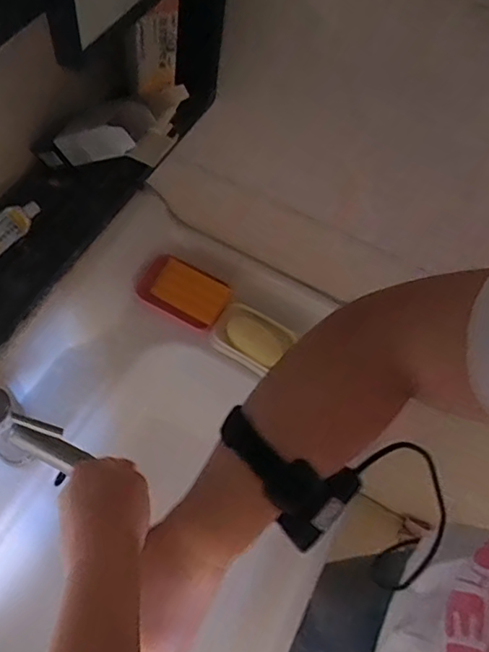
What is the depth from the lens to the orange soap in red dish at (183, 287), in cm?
77.5
